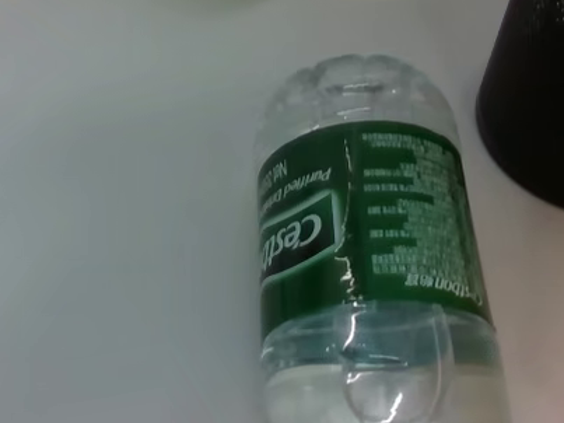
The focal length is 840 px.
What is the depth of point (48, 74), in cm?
32.5
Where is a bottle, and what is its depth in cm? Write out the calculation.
Location: (388, 401)
Opposite edges: (262, 318), (488, 302)
Apparent size = sqrt((488 - 262)^2 + (318 - 302)^2) = 227 px
Actual size ≈ 5.7 cm
Distance = focal length * actual size / apparent size = 840 * 5.7 / 227 = 21.1 cm
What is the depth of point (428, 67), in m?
0.311
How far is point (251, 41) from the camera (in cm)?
32.5
